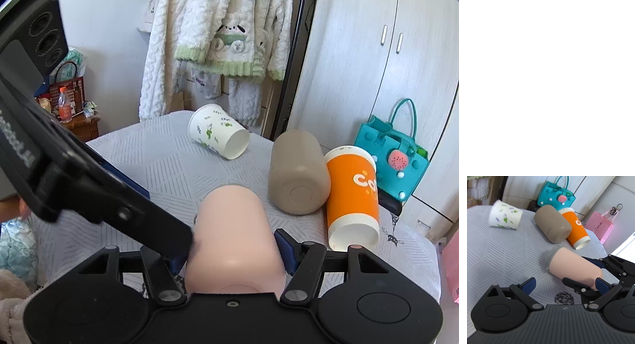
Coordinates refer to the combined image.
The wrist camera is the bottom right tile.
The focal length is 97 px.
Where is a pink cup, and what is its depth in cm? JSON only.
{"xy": [574, 267], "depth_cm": 17.0}
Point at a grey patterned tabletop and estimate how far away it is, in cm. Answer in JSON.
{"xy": [498, 256], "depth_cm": 16.8}
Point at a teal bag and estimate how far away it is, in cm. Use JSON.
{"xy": [555, 196], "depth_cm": 66.6}
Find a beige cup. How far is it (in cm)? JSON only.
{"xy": [553, 223], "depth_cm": 23.6}
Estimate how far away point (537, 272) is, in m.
0.198
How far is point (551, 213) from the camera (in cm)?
24.6
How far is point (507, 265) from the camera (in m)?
0.169
